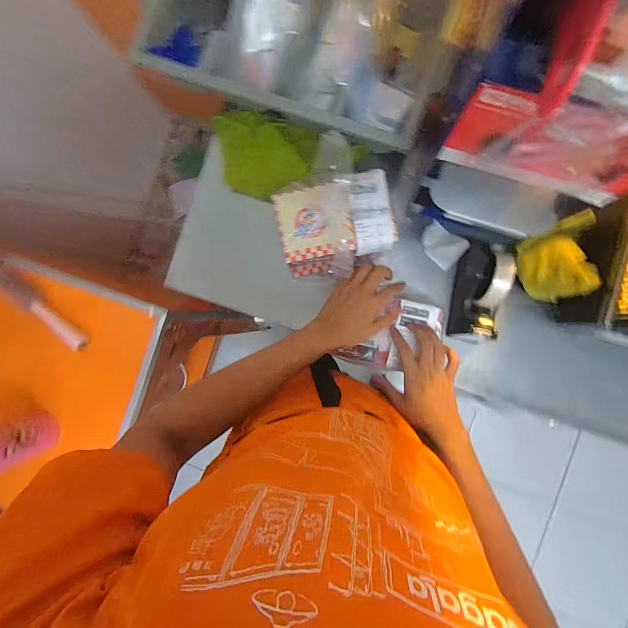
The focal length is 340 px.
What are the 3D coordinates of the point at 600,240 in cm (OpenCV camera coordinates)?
(46.3, -11.9, 54.1)

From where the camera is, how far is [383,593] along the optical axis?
0.607 ft

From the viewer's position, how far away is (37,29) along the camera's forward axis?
1095mm

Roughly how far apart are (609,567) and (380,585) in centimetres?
197.7

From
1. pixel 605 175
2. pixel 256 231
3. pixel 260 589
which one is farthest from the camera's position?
pixel 256 231

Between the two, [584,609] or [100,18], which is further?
[584,609]

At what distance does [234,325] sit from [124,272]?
0.977 meters

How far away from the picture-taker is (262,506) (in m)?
0.208

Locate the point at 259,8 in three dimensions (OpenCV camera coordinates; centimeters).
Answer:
(-9.9, -55.3, 60.5)

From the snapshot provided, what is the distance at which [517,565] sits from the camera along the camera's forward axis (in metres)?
0.389

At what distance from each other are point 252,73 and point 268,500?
0.686 m

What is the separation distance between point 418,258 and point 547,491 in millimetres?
1523

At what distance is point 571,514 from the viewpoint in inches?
58.22

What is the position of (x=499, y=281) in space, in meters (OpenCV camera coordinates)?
(0.277, -0.049, 0.502)

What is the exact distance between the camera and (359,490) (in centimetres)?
25.2

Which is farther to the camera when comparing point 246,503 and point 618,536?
point 618,536

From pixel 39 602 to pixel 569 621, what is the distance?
2.076 metres

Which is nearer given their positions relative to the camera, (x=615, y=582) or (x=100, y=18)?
(x=100, y=18)

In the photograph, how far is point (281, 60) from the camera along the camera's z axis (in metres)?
0.597

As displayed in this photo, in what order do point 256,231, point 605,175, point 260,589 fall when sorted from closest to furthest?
point 260,589
point 605,175
point 256,231

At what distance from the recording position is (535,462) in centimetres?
156.0

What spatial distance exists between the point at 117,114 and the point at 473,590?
1852 mm

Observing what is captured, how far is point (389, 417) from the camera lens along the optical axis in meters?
0.446
